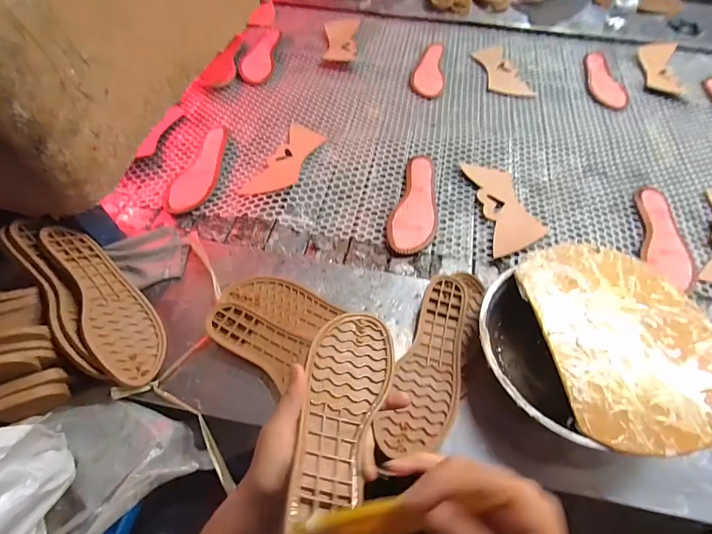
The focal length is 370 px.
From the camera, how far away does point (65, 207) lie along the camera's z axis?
0.454m

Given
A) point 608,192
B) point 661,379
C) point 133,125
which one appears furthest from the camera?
point 608,192

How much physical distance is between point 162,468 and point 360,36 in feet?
3.300

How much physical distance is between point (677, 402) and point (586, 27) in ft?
3.419

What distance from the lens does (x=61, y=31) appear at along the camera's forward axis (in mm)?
390

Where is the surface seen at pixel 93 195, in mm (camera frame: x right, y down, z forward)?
(-328, -90, 468)

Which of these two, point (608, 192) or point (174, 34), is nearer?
point (174, 34)

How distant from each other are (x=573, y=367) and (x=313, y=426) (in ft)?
0.924

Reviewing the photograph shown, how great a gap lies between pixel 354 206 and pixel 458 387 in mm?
352

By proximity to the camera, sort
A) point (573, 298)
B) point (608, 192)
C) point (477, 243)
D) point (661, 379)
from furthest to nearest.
point (608, 192), point (477, 243), point (573, 298), point (661, 379)

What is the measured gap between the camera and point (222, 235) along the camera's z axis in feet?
2.005

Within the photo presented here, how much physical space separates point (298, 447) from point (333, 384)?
0.067 metres

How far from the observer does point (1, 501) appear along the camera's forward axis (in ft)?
0.943

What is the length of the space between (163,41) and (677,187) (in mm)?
894

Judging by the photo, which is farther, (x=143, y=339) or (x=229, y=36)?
(x=229, y=36)

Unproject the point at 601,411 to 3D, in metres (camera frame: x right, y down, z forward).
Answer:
(0.244, 0.144, 0.372)

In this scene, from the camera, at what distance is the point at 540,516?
0.206 meters

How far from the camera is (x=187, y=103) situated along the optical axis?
31.32 inches

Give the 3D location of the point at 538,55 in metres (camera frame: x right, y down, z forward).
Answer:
(0.457, -0.530, 0.937)

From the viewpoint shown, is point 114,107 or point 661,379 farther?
point 114,107

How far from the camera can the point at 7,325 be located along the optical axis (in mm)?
416

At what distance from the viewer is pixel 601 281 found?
45.7cm

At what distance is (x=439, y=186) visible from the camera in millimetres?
681
